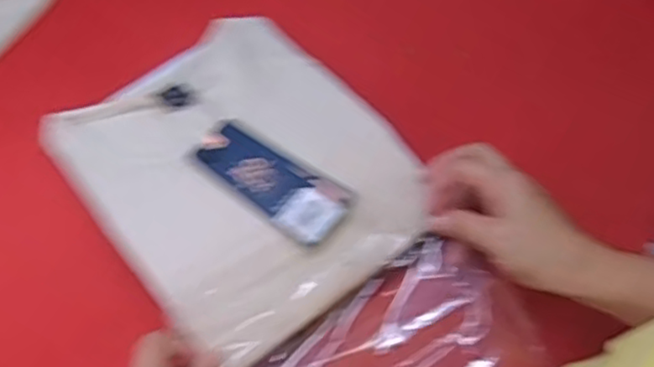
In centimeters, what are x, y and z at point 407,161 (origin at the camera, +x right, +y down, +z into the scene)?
(6.1, -1.7, 50.6)

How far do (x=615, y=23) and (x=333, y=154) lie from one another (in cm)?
33.7

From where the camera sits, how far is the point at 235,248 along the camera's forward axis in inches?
18.13

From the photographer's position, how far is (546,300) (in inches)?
17.45

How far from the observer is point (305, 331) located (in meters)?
0.458

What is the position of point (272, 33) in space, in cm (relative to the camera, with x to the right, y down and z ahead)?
(-4.7, -13.0, 57.8)

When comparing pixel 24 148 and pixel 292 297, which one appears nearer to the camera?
pixel 292 297

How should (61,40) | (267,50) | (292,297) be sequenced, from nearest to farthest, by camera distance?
(292,297)
(267,50)
(61,40)

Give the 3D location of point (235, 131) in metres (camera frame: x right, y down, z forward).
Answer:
(-0.070, -0.039, 0.512)

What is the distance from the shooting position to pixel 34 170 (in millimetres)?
557

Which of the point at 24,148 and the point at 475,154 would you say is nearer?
the point at 475,154

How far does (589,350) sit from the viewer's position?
1.414 ft

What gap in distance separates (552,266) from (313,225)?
0.164 metres

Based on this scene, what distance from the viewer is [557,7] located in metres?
0.652

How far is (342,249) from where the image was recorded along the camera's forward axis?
0.476 metres

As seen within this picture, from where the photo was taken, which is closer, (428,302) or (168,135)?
(428,302)

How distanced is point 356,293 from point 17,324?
0.901ft

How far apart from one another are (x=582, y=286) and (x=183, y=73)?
1.131 feet

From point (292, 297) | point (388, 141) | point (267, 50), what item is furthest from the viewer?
point (267, 50)

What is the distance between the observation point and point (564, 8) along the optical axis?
65.0 centimetres

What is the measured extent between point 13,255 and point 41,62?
0.594ft

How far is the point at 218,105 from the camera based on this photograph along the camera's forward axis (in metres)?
0.525

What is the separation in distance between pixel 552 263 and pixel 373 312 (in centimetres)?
12.8
